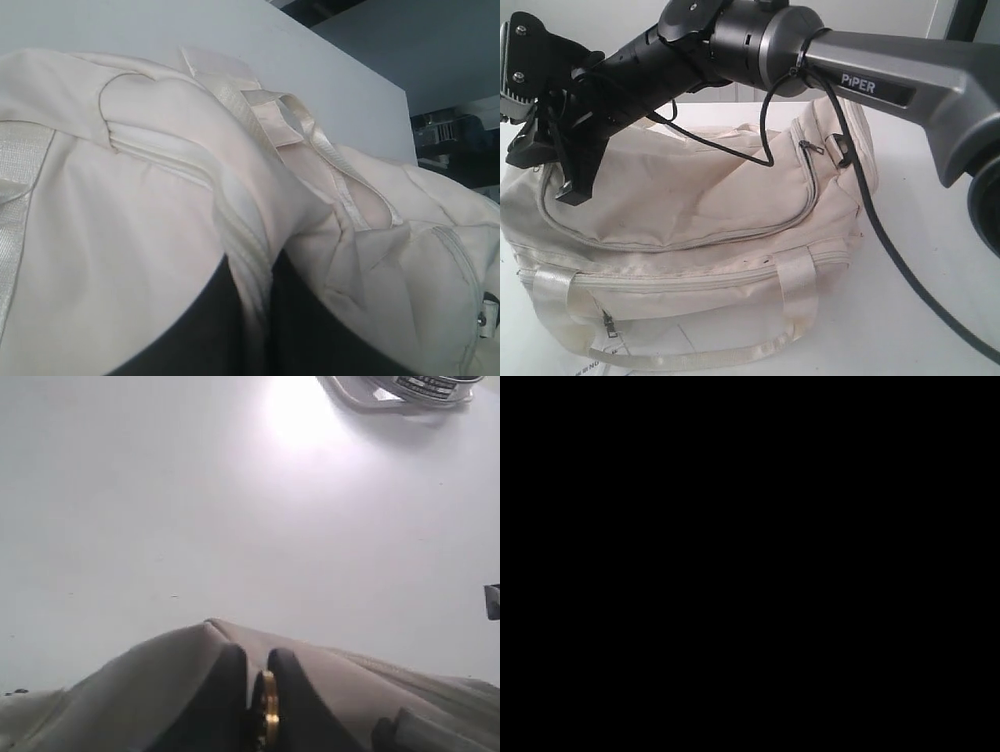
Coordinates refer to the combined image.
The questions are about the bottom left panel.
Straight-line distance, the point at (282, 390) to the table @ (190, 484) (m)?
around 0.214 meters
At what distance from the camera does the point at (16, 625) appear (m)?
around 0.342 meters
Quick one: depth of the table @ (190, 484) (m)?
around 0.466 meters
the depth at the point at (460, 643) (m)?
around 0.459 meters
